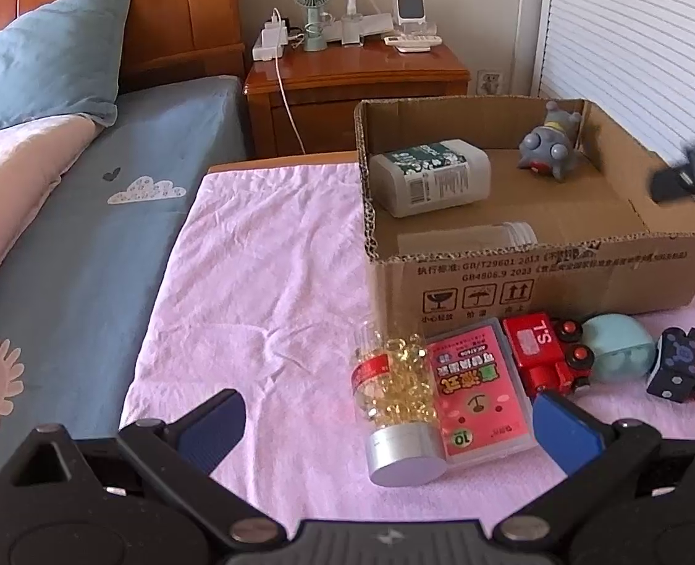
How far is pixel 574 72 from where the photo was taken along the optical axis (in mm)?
1011

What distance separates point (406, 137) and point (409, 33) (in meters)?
0.728

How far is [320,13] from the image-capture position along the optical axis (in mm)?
981

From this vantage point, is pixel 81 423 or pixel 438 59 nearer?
pixel 81 423

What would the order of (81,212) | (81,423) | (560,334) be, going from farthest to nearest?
1. (81,212)
2. (81,423)
3. (560,334)

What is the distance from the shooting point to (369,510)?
0.223 m

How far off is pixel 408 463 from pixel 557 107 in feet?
1.229

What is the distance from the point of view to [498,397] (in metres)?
0.242

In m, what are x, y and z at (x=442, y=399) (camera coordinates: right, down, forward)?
(0.054, 0.067, 0.255)

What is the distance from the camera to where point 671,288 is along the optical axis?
0.894ft

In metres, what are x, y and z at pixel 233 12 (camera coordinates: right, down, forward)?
(-0.283, -0.635, 0.934)

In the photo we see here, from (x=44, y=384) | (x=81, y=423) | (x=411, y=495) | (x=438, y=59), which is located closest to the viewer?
(x=411, y=495)

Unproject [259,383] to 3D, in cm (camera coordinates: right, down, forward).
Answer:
(-5.6, 6.4, 28.6)

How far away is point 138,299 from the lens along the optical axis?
478 millimetres

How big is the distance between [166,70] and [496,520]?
44.85 inches

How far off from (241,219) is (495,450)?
0.977 feet

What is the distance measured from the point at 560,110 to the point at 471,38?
3.196ft

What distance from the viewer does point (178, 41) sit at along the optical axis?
0.961 metres

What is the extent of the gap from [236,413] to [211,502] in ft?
0.212

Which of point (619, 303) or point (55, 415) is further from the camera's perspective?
point (55, 415)

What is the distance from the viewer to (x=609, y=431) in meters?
0.091

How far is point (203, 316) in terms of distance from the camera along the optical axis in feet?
1.091

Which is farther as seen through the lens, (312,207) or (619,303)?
(312,207)
